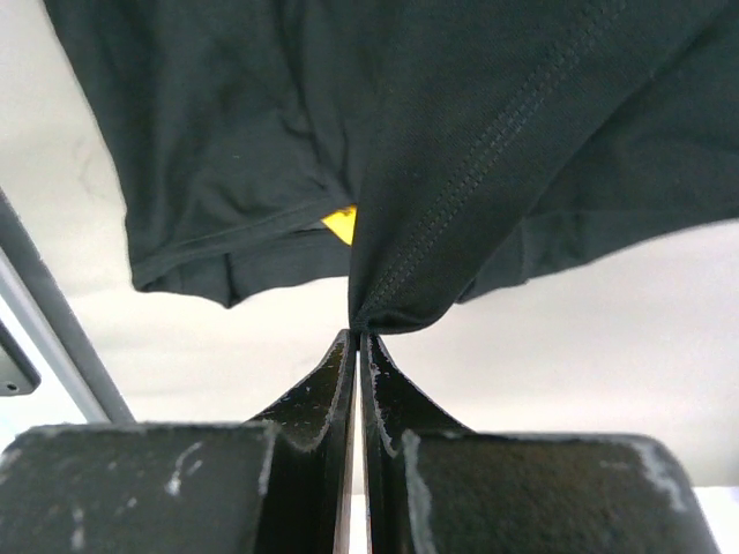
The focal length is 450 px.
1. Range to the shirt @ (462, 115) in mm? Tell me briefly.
162 millimeters or so.
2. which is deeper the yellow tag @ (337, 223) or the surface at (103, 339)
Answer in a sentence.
The surface at (103, 339) is the farther one.
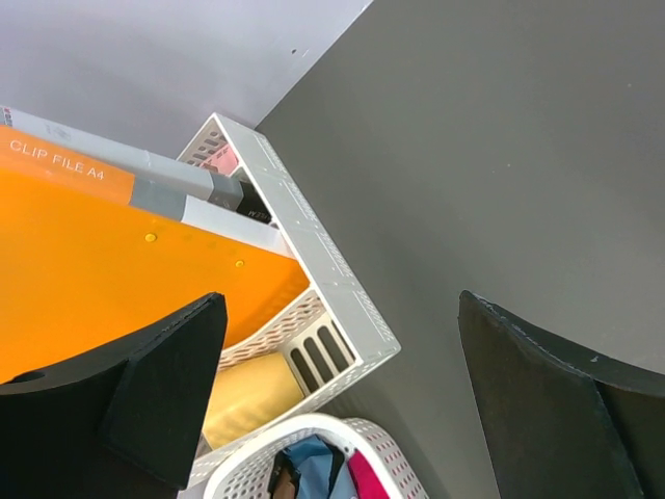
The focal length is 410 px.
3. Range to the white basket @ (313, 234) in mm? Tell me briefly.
441 millimeters or so.
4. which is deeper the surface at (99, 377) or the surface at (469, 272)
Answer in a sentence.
The surface at (469, 272) is the farther one.
